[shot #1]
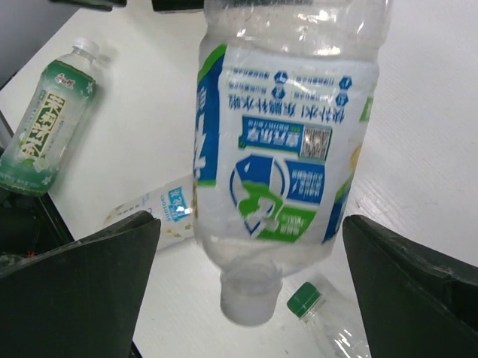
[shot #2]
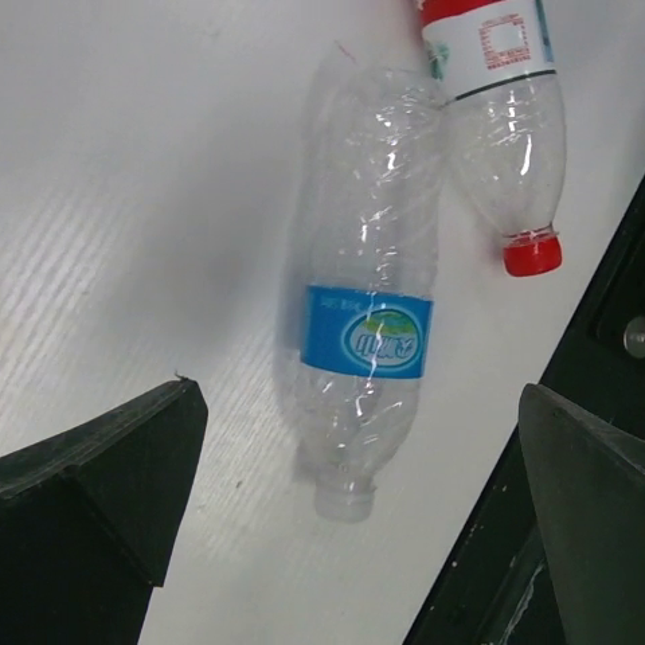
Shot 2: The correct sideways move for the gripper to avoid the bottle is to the left.
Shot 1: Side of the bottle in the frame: left.
